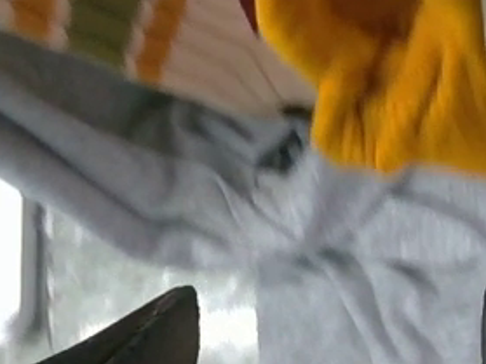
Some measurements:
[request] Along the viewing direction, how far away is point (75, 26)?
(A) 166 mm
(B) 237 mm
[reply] (B)
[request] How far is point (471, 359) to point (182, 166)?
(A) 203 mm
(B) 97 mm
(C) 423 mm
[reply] (A)
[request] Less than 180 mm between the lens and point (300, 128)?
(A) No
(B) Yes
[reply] (A)
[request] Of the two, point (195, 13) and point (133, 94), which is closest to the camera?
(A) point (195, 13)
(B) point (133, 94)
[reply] (A)
